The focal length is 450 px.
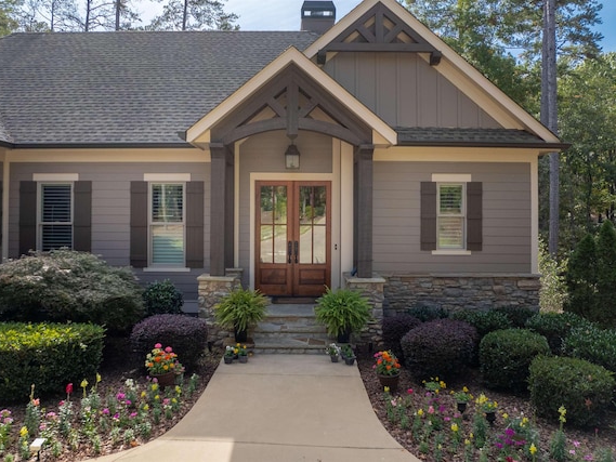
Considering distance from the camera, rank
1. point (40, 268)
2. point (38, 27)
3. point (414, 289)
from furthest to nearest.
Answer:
point (38, 27) → point (414, 289) → point (40, 268)

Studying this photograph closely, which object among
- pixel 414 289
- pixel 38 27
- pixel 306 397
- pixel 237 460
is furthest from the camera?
pixel 38 27

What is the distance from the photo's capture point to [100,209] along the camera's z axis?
845cm

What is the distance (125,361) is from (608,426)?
589 centimetres

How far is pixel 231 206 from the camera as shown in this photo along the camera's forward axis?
826 centimetres

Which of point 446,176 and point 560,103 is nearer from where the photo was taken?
point 446,176

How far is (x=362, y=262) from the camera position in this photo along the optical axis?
23.6ft

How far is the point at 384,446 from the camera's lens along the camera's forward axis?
409 centimetres

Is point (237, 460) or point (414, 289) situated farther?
point (414, 289)

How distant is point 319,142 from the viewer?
8.45 m

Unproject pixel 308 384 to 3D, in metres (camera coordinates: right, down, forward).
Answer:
(0.00, 1.87, 5.47)

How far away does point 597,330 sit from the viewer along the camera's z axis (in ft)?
19.4

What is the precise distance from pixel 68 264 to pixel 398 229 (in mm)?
5557

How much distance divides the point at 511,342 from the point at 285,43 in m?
8.86

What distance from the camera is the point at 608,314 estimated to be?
26.3 feet

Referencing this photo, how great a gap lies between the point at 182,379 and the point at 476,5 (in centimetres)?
1704

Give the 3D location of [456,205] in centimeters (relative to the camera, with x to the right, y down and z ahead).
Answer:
(282, -50, 864)

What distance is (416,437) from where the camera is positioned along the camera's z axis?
165 inches

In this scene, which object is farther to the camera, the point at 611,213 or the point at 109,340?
the point at 611,213

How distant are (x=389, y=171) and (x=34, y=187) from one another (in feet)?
22.0

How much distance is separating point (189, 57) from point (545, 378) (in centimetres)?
999

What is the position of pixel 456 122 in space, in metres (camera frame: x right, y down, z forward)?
(2.83, -2.07, 8.66)

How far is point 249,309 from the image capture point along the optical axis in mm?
6424
